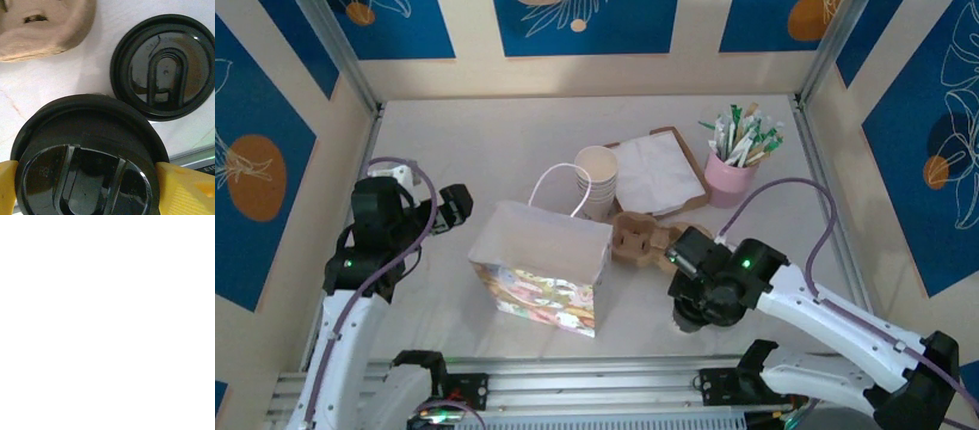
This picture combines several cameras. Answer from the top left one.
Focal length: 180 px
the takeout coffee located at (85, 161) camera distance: 83 millimeters
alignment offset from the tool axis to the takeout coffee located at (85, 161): left: 1 millimeter / up: 12 millimeters
